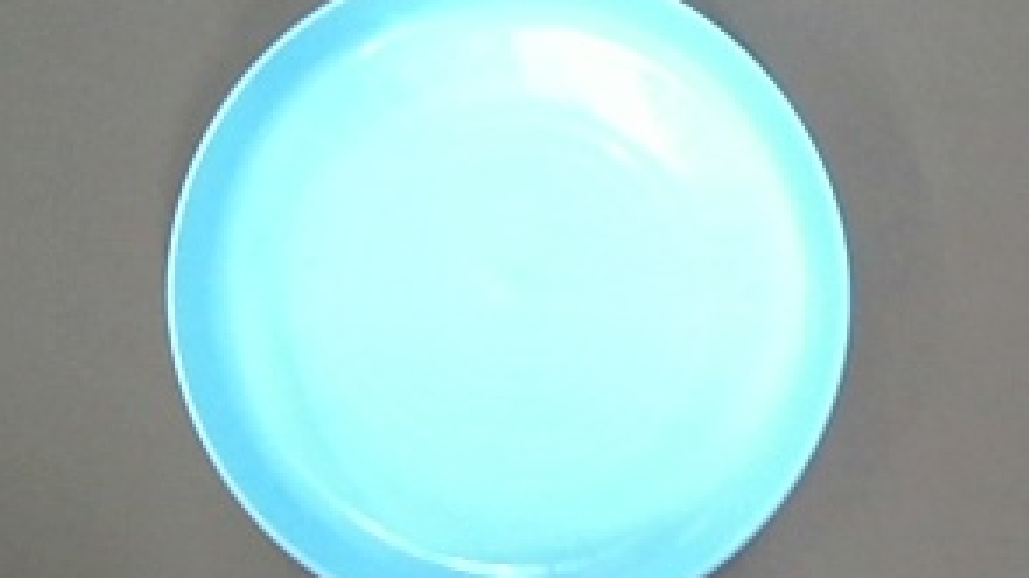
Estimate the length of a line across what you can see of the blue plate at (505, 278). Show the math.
True size ~ 18.6 cm
Edges: (166, 298), (848, 274)
Apparent size = sqrt((848 - 166)**2 + (298 - 274)**2) = 682 px
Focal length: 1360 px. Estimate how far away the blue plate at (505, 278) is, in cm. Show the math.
Depth = focal length * true size / apparent size = 1360 * 18.6 / 682 = 37.1 cm
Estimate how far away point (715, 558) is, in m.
0.381
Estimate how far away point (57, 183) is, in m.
0.382
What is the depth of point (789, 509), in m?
0.400
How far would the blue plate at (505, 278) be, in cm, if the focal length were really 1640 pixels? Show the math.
Depth = focal length * true size / apparent size = 1640 * 18.6 / 682 = 44.7 cm
